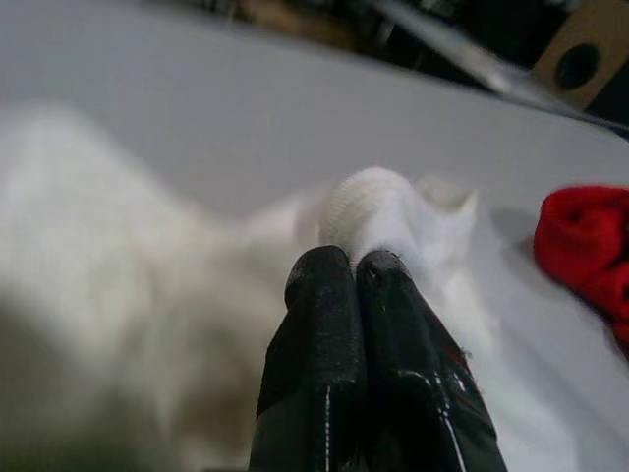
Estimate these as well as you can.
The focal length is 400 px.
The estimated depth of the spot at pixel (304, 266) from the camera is 8.0 cm.
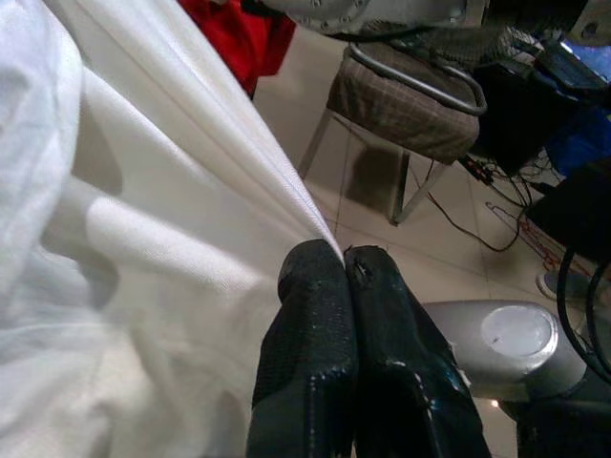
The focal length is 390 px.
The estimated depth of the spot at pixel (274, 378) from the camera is 6.1 cm.
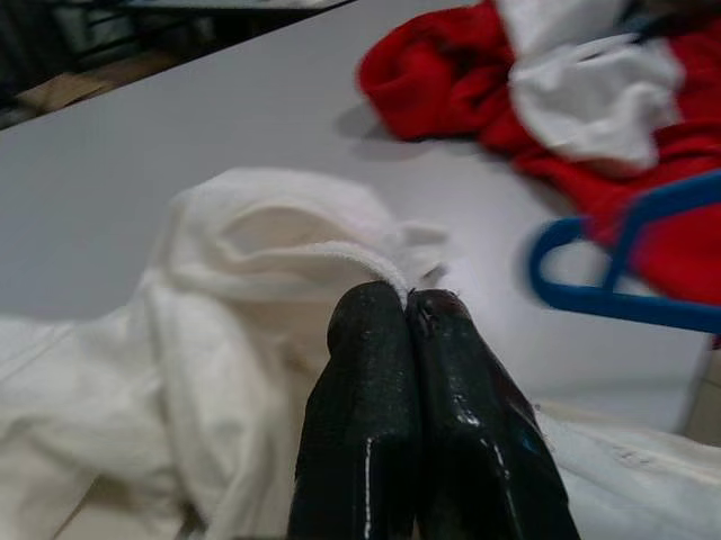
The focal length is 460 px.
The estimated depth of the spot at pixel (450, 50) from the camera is 37.7 cm.
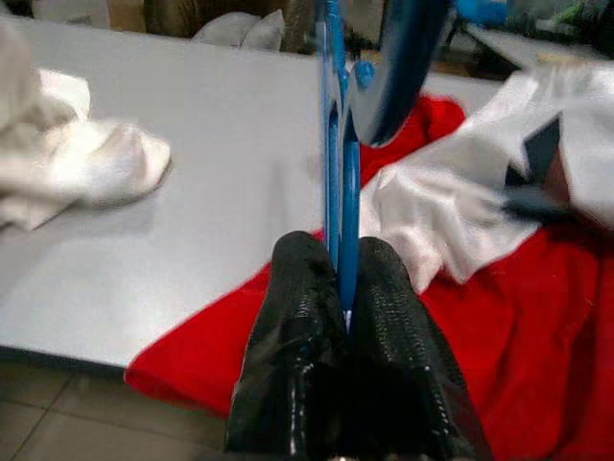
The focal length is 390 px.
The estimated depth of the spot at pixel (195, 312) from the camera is 22.9 cm.
